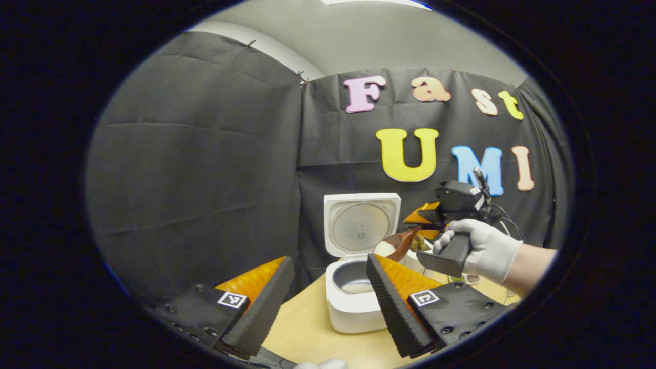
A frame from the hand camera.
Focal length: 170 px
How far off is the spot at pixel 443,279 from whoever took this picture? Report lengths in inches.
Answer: I'd estimate 18.5 inches.
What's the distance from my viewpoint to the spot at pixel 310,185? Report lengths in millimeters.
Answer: Estimated at 1048 millimeters.
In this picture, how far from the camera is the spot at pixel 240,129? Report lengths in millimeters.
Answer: About 690 millimeters.
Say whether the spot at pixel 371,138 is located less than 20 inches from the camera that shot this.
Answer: No.
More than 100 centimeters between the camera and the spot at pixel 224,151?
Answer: No.
